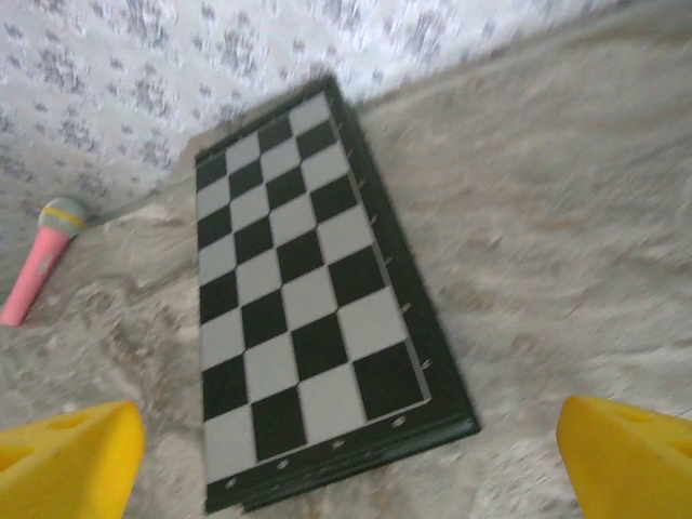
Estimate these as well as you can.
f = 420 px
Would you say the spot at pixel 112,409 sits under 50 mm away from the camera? no
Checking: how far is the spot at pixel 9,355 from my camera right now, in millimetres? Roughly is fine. ~518 mm
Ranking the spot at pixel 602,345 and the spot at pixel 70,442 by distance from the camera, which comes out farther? the spot at pixel 602,345
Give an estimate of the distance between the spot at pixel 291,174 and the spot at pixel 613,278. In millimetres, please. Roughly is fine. ~266 mm
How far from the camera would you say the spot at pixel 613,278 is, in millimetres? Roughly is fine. ~268 mm
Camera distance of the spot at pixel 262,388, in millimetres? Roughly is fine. ~292 mm
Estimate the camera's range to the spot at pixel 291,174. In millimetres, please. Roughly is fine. ~386 mm
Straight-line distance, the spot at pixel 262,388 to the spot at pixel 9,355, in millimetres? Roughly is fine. ~426 mm
